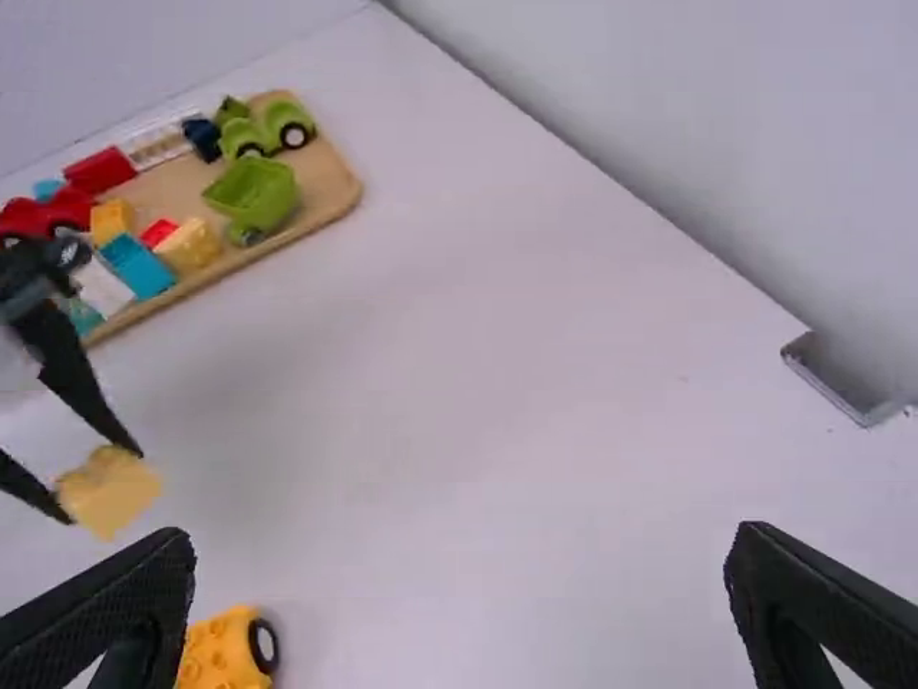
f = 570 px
Input: What tool-frame translation puts the tip on the yellow vehicle at (231, 649)? Round it.
Output: left: 12 cm, down: 19 cm, forward: 12 cm
Input: The block at (103, 494): still ahead of the fingertips after they advance 8 cm in the direction they face?
Output: yes
Input: How far do the fingertips need to slide left or right to match up with the block at (103, 494)? Round it.
Output: left: 15 cm
